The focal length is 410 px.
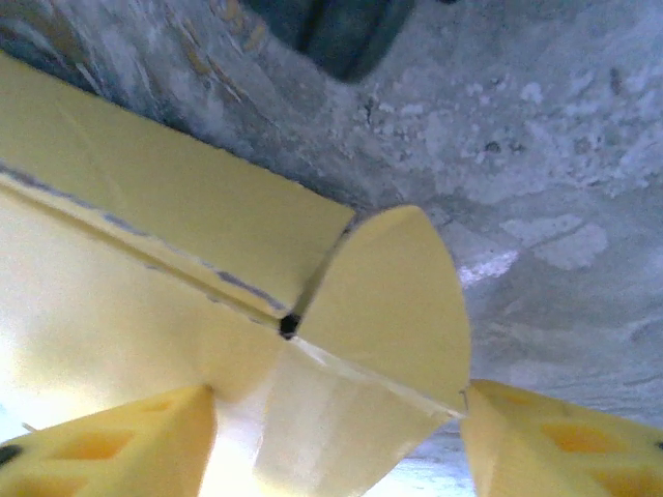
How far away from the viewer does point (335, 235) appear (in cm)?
7.8

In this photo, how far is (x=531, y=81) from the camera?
2.38 inches

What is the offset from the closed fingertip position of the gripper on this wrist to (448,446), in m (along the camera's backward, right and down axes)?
(-0.035, 0.036, 0.028)

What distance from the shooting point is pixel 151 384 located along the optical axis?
101 millimetres

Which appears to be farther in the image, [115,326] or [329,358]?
[115,326]

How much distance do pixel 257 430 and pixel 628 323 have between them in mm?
82

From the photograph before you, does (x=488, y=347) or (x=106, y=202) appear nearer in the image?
(x=106, y=202)

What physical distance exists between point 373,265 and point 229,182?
34 mm

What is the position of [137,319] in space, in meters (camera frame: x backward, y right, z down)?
(-0.086, -0.042, 0.015)

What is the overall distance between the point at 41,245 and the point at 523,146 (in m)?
0.094

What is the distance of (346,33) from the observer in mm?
67

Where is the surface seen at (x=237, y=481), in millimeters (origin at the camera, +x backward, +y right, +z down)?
(-119, -28, 69)

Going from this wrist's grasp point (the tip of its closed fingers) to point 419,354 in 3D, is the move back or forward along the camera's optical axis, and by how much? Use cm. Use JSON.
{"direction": "back", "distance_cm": 2.1}

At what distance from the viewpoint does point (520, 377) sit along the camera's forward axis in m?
0.098

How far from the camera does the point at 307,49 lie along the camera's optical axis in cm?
7.0

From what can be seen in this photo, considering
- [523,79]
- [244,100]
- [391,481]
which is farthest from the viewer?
[391,481]

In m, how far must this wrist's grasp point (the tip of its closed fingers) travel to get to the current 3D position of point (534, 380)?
0.048

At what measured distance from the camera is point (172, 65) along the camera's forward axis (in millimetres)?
83

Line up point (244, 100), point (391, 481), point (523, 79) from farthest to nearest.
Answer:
point (391, 481) → point (244, 100) → point (523, 79)

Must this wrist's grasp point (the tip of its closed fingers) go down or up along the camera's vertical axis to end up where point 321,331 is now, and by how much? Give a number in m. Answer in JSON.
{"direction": "up", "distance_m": 0.021}

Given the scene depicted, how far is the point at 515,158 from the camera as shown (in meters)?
0.068

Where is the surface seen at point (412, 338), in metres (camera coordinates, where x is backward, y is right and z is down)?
(-0.073, 0.014, 0.016)

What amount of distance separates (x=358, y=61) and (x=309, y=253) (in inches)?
1.35

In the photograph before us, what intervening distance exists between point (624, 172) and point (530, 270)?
24 mm

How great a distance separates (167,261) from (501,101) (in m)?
0.063

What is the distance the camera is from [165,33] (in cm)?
7.9

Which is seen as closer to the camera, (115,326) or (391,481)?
(115,326)
